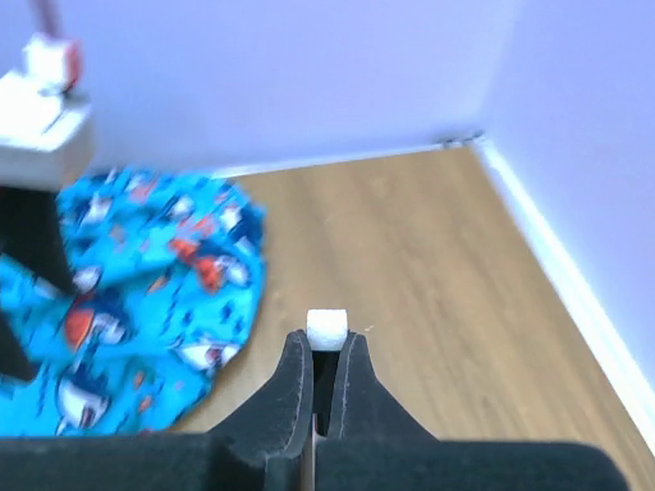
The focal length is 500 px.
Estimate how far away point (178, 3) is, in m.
0.502
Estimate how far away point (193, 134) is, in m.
0.634
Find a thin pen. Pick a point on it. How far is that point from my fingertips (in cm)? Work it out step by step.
Where the fingertips would meet: at (332, 346), depth ≈ 14.9 cm
Thin pen: at (326, 324), depth ≈ 13.9 cm
Ahead = object depth − fingertip depth = 13.9 − 14.9 = -1.0 cm
Right of the fingertips ≈ -0.1 cm
Down from the fingertips ≈ -0.8 cm
Distance = √(ahead² + right² + down²) = √((-1.0)² + (-0.1)² + (-0.8)²) = 1.3 cm
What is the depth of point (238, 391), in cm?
47.6
